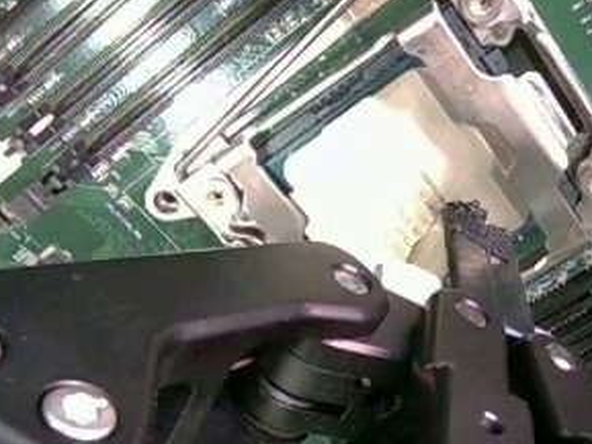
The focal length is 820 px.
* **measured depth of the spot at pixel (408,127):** 17 centimeters.
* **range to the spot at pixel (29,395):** 7 centimeters.
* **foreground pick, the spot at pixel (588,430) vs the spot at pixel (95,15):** The spot at pixel (588,430).
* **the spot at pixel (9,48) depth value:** 17 centimeters.
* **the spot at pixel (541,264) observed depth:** 17 centimeters.
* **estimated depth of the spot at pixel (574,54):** 17 centimeters.
